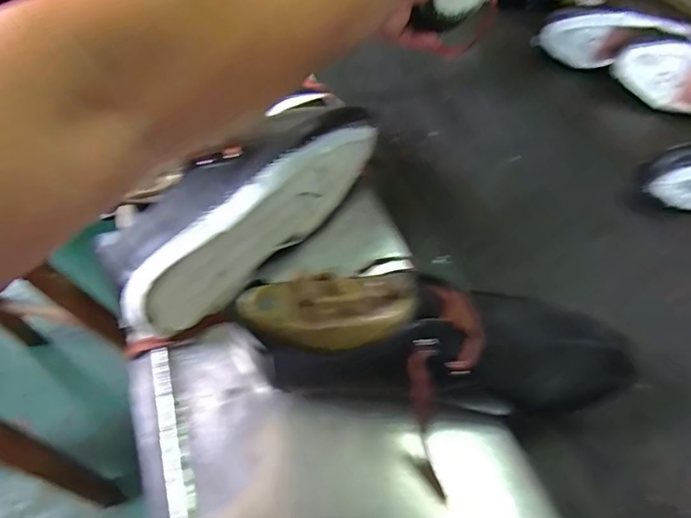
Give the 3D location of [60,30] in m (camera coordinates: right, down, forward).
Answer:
(-0.124, -0.100, 0.194)

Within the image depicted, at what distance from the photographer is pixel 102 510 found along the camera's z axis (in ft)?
2.931

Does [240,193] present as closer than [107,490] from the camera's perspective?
Yes

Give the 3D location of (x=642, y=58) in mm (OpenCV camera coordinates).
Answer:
(401, -270, 600)

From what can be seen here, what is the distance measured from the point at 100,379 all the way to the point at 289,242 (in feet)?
3.171

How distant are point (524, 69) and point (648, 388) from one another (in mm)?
518

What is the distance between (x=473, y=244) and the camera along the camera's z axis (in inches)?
18.32

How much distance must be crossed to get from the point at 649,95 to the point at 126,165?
2.195ft

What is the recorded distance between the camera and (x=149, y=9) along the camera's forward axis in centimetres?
21.6

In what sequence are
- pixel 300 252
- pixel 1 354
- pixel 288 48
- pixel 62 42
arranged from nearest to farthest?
pixel 62 42 → pixel 288 48 → pixel 300 252 → pixel 1 354

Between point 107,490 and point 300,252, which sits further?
point 107,490

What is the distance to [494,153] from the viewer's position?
536 millimetres

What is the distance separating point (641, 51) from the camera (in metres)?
0.600

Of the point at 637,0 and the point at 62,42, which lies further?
the point at 637,0

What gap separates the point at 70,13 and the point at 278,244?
227 mm

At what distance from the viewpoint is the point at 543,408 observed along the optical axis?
0.308 m

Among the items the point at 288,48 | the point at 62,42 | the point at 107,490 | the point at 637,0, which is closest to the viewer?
the point at 62,42

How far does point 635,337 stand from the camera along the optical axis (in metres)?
0.403

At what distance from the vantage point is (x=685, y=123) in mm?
587

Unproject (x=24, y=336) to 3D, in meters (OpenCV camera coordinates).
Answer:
(-0.784, 0.190, 1.085)

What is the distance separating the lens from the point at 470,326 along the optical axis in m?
0.268

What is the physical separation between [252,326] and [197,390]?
0.099 metres

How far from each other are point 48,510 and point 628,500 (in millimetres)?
1037
